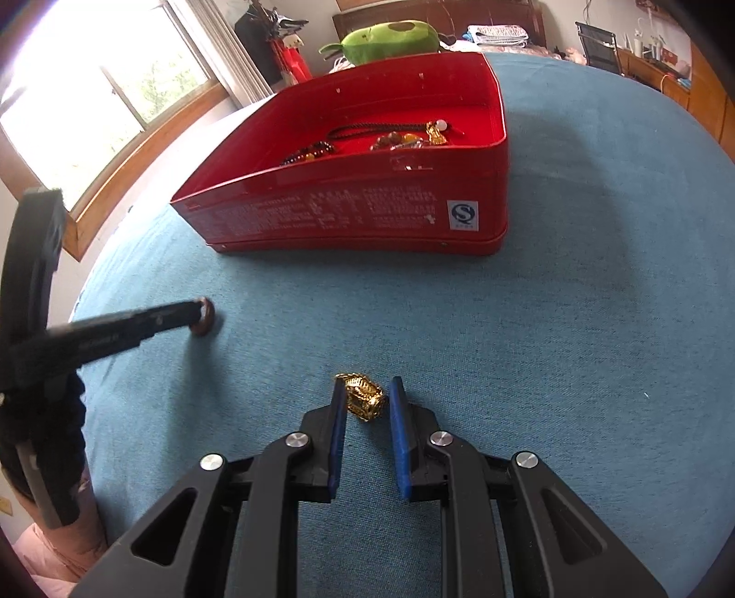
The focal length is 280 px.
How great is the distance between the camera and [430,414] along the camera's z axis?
0.309ft

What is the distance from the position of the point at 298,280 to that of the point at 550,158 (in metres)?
0.22

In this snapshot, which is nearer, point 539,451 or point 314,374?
point 539,451

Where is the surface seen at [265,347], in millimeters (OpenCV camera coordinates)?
(-60, 21, 159)

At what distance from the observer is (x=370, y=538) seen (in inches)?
3.77

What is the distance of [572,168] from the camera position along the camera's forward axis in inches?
6.02

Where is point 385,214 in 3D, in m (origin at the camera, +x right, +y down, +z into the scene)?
(0.009, -0.050, 0.138)

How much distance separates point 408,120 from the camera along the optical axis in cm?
24.4

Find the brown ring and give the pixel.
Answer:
(204, 317)

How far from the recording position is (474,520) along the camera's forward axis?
0.152 ft

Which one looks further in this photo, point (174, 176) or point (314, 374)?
point (174, 176)

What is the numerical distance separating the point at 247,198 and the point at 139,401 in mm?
195

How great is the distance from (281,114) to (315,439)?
0.35 meters

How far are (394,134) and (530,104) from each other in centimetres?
18.4

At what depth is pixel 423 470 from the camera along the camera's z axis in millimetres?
70

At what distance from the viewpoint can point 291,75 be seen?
1561mm

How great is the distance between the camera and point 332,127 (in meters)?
0.28

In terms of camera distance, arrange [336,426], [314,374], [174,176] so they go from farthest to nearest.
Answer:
[174,176], [314,374], [336,426]
